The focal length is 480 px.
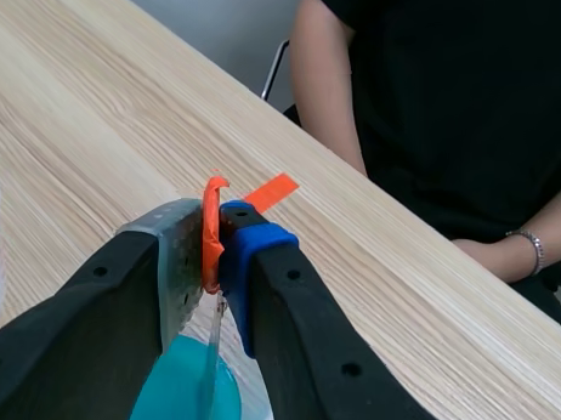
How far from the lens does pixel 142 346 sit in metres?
0.098

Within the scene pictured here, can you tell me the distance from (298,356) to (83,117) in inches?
15.02

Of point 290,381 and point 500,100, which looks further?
point 500,100

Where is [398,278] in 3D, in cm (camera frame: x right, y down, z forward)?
(9.2, 5.4, 37.8)

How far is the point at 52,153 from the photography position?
36.2cm

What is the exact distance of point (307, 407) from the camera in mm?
67

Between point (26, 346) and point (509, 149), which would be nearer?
point (26, 346)

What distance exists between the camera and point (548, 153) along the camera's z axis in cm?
57.0

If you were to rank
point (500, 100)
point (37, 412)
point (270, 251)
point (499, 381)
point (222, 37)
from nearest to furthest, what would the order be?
point (37, 412) < point (270, 251) < point (499, 381) < point (500, 100) < point (222, 37)

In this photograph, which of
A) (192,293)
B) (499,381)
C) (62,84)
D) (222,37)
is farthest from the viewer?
(222,37)

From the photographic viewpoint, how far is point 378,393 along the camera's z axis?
0.062 meters

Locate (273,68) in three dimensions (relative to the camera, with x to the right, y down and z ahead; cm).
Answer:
(-1.1, -22.2, 74.6)

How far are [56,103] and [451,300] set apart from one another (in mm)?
365

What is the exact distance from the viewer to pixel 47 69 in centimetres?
42.3

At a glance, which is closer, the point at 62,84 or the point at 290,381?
the point at 290,381

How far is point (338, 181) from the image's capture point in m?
0.433

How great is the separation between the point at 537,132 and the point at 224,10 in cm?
52.5

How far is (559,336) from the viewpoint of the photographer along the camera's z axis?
38.4 cm

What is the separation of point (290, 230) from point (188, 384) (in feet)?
0.528

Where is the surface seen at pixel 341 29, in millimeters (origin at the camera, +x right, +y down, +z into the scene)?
(80, -236, 625)

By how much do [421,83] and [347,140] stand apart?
0.109 meters

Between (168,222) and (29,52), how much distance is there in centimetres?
41.5

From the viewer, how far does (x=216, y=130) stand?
43.3 centimetres
